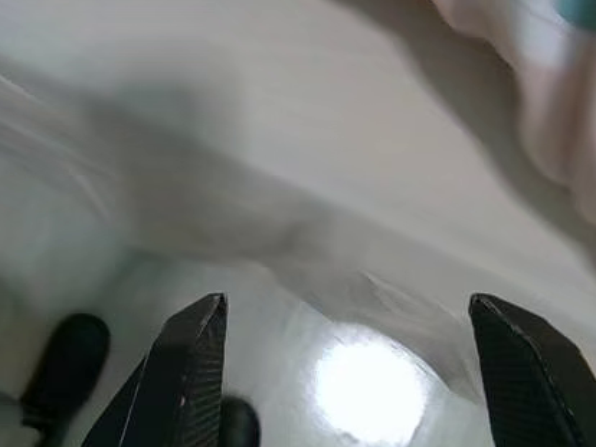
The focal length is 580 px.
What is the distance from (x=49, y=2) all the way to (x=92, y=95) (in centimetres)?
4.6

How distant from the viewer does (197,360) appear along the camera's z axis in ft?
0.290

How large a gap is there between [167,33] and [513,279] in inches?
7.16

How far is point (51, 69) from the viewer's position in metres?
0.265

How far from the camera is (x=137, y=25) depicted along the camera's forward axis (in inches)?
10.05

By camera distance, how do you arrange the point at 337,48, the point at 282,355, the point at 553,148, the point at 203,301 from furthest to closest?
the point at 282,355 → the point at 337,48 → the point at 553,148 → the point at 203,301

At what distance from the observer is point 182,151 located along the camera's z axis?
25.8 cm

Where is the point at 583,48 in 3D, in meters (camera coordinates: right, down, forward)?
(0.082, -0.050, 0.163)

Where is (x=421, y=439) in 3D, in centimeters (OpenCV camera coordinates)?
(14.7, 25.9, 67.7)

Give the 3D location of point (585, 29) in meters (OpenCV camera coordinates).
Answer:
(0.081, -0.055, 0.160)

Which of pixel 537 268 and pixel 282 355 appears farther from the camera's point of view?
pixel 282 355

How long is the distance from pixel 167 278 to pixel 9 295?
194 mm

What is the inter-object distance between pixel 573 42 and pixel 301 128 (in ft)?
0.361

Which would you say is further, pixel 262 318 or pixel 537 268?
pixel 262 318

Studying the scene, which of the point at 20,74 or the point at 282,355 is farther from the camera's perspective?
the point at 282,355

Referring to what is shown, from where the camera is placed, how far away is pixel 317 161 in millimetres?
238

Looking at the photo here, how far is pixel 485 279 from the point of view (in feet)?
0.778

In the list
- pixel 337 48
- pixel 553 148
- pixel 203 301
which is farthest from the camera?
pixel 337 48

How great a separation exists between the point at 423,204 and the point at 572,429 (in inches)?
6.65

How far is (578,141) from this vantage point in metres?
0.178

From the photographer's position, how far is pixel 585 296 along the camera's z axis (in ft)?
0.746

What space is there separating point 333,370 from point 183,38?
514 mm

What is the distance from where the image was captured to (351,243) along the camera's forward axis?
0.259 m
